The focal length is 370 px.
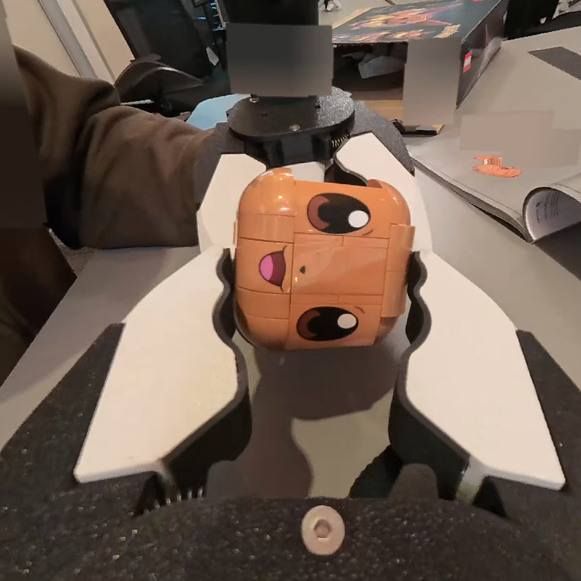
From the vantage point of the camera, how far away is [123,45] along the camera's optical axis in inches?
127.96

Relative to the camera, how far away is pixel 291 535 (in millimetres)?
51

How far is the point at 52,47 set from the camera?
2532mm

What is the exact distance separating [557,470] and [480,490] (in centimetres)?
1.3

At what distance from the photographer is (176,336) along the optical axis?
89 millimetres

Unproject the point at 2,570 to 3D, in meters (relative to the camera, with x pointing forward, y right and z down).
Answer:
(0.054, -0.037, 0.036)

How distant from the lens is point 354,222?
113mm

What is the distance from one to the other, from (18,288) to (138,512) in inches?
12.37

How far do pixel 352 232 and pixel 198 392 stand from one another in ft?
0.214

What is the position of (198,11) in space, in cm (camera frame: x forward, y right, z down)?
(283.2, -69.3, -217.4)

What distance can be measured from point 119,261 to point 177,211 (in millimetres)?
77

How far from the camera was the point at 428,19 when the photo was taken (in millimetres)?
493

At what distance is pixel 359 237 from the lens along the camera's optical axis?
113 millimetres

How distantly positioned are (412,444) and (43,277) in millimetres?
350

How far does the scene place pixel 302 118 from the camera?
0.199 meters

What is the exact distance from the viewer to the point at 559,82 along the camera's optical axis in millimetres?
429

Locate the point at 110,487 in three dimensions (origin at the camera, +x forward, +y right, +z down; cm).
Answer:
(6.2, -2.7, 3.0)
